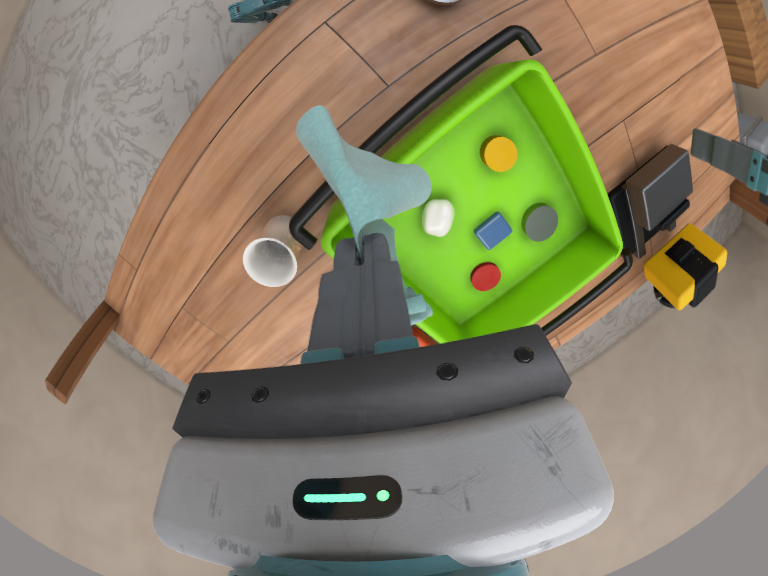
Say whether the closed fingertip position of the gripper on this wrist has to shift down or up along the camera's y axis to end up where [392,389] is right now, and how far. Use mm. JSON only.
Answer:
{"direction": "down", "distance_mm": 36}

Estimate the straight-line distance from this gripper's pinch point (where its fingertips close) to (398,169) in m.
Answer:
0.061

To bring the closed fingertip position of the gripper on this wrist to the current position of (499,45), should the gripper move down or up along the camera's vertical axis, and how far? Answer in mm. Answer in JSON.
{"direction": "up", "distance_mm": 233}

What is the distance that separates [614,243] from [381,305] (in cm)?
48.6

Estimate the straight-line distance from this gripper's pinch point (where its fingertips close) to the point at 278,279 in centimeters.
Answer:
29.3

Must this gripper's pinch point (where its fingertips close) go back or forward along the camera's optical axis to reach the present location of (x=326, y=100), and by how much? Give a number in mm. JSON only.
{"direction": "forward", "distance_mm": 192}

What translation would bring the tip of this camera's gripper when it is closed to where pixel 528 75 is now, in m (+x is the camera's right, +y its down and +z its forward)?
(0.181, -0.238, 0.110)

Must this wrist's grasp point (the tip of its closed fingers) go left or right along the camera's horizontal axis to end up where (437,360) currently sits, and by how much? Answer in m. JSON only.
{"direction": "right", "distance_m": 0.021}

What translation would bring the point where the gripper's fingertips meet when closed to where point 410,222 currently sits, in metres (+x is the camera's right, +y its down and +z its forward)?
(0.050, -0.086, 0.295)

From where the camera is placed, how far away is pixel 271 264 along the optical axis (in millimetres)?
436

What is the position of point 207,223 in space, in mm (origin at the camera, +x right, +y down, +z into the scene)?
(-296, -108, 433)

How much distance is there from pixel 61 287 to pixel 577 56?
9.835 feet

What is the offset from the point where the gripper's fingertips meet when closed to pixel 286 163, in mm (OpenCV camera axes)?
(-132, -166, 240)

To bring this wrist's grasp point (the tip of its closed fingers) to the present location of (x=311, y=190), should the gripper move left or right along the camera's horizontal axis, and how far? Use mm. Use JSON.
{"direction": "left", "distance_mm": 99}

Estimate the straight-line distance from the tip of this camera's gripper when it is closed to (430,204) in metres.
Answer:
0.291

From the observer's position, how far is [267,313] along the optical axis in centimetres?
55.1

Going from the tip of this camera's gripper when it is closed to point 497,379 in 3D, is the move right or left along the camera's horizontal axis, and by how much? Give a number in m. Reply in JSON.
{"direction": "right", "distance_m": 0.033}

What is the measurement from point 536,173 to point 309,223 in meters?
0.369

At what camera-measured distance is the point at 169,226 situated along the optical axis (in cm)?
42.6

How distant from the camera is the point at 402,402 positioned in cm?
5.7
